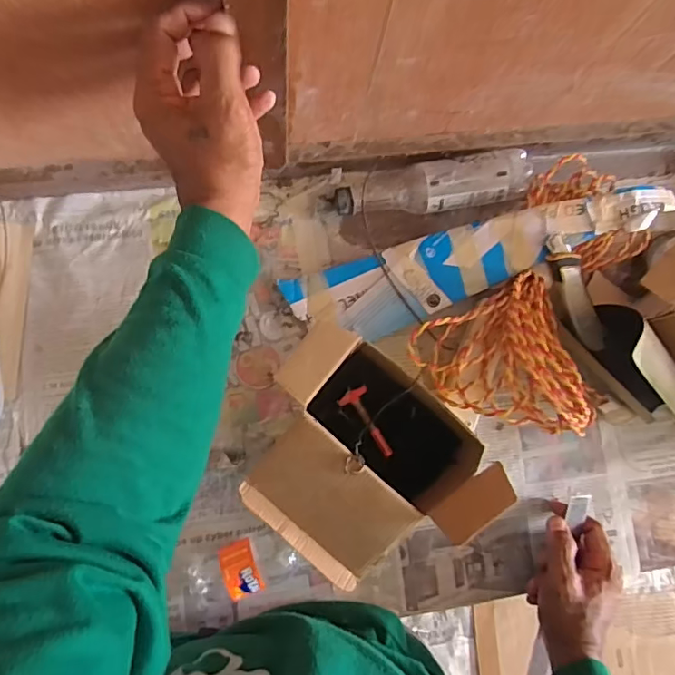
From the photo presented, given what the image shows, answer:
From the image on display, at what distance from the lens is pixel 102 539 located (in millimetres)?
264

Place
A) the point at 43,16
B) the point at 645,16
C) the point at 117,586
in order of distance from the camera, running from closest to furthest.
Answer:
the point at 117,586 < the point at 43,16 < the point at 645,16

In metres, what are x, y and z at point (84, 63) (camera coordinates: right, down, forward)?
(-0.194, -0.210, 0.406)

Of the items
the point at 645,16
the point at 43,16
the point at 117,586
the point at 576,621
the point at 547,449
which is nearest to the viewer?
the point at 117,586

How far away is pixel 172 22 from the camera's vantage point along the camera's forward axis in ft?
1.129

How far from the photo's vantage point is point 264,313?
583 millimetres

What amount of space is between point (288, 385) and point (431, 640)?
1.845 feet

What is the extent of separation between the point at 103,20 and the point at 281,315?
1.017 feet

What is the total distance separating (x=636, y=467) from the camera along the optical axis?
1.983 feet

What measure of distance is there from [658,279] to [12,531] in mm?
570

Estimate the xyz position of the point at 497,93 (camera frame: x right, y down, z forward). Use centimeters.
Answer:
(15.8, -24.0, 52.2)

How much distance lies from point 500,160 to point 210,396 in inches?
16.41

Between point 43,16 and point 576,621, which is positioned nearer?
point 43,16

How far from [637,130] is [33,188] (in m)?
0.665

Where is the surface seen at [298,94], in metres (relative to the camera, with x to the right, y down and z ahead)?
(-0.036, -0.220, 0.480)

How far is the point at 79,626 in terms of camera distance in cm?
22.4

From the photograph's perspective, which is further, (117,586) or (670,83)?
(670,83)

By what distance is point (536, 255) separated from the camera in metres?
0.558

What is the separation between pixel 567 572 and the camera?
1.661ft

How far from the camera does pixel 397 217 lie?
24.56 inches

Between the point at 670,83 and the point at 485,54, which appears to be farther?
the point at 670,83

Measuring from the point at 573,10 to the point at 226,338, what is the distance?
36.8 cm

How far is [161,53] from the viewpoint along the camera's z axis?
0.346 m
